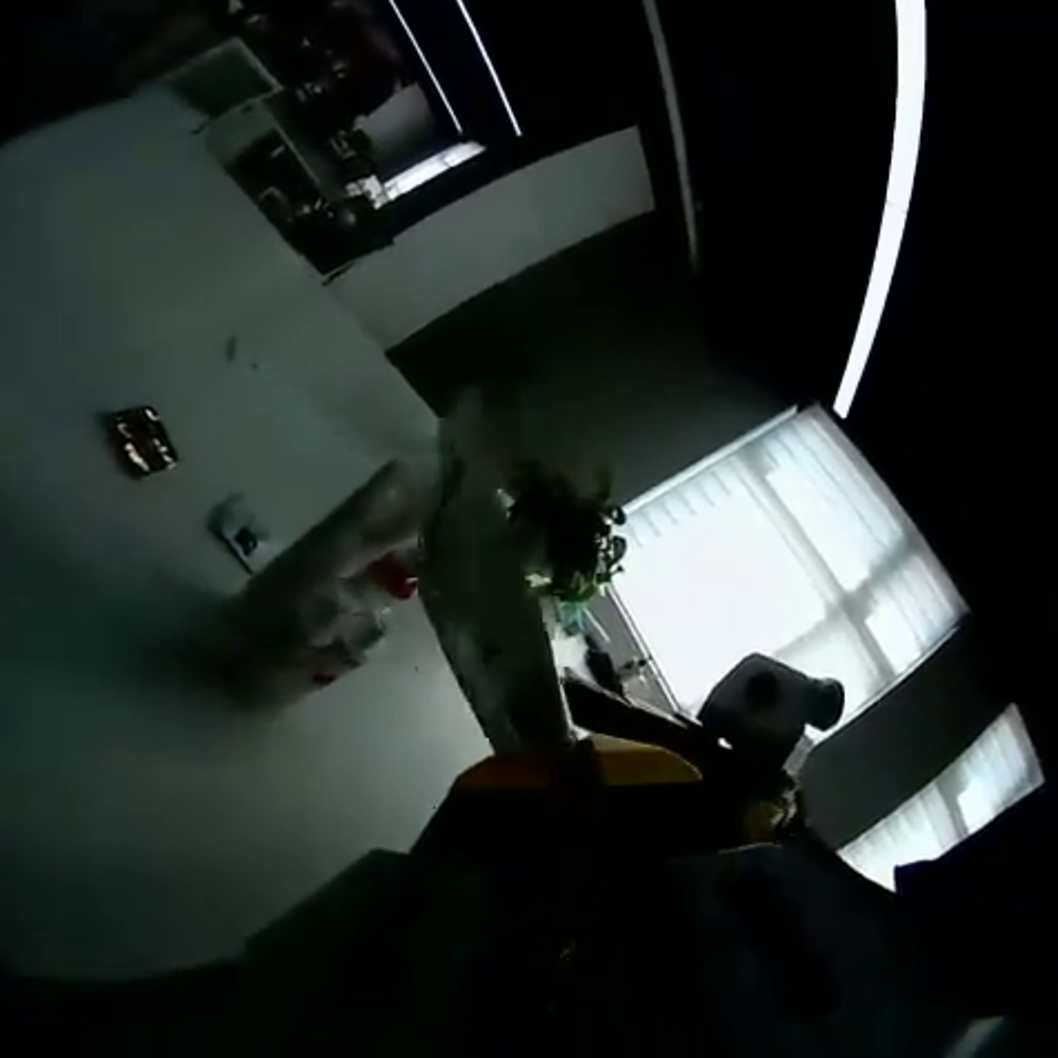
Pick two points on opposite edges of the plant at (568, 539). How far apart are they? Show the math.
Real size ≈ 32.8 cm
Opposite edges: (563, 475), (573, 602)
Size in pixels = sqrt((573 - 563)^2 + (602 - 475)^2) = 127 px
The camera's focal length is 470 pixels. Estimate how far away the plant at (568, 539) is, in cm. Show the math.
Distance from the camera = focal length * real size / size in pixels = 470 * 32.8 / 127 = 121.4 cm
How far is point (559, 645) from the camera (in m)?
1.293
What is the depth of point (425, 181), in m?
2.468
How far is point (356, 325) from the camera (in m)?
1.035
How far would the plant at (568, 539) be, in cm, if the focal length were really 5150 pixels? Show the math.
Distance from the camera = focal length * real size / size in pixels = 5150 * 32.8 / 127 = 1330.1 cm
